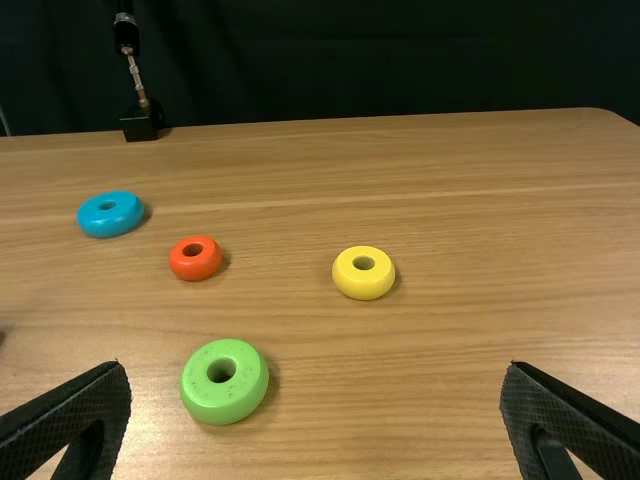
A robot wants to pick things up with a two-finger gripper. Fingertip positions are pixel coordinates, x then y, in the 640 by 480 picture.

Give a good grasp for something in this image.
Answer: [[70, 234], [154, 206]]

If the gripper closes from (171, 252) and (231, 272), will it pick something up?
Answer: Yes

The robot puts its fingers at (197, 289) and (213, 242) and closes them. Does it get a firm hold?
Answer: Yes

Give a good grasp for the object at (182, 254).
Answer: [[159, 275], [234, 253]]

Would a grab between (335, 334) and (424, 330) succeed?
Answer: No

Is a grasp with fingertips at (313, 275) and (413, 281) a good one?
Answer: Yes

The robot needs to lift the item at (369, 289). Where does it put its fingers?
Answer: [[319, 276], [406, 281]]

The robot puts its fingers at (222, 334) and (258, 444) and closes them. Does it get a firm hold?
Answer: Yes

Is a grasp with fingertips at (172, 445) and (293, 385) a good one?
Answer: No

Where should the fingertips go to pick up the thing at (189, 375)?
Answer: [[166, 413], [283, 364]]

